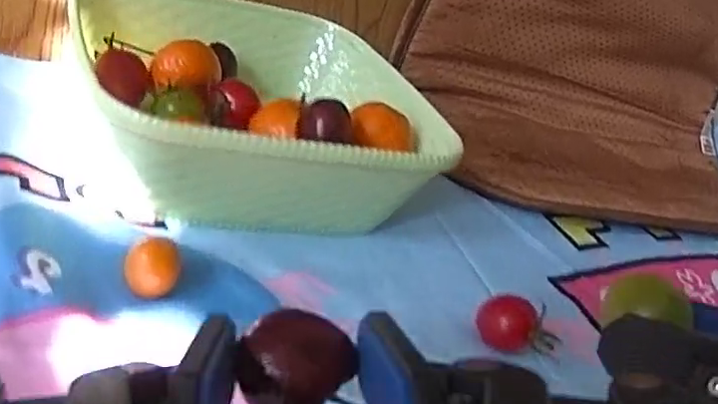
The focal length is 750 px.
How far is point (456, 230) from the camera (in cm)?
38.4
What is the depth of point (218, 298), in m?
0.276
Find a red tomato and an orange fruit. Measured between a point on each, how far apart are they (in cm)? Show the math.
Red tomato: at (509, 321), depth ≈ 29.6 cm
Orange fruit: at (154, 258), depth ≈ 25.7 cm
Difference in the image plane ≈ 14.1 cm
Depth difference = 29.6 - 25.7 = 3.9 cm
Distance = sqrt(difference in the image plane^2 + depth difference^2) = sqrt(14.1^2 + 3.9^2) = 14.6 cm
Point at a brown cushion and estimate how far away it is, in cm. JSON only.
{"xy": [580, 20], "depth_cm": 54.4}
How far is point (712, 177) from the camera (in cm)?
60.1
